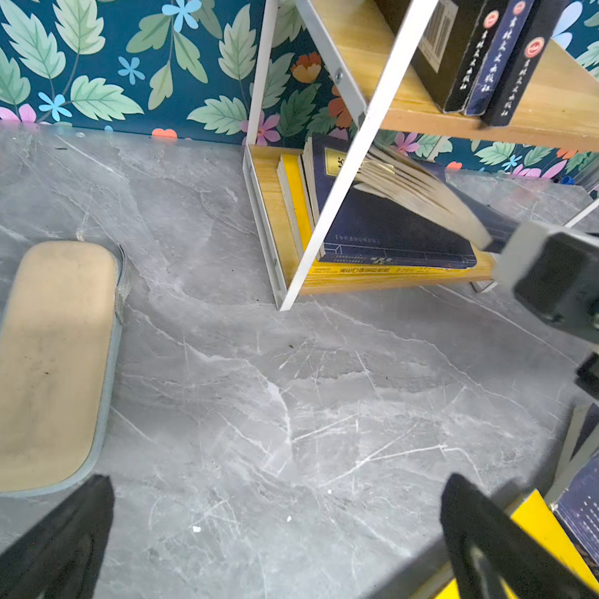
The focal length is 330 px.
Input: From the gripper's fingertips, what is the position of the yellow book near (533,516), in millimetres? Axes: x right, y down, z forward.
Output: (225, 125, 199)
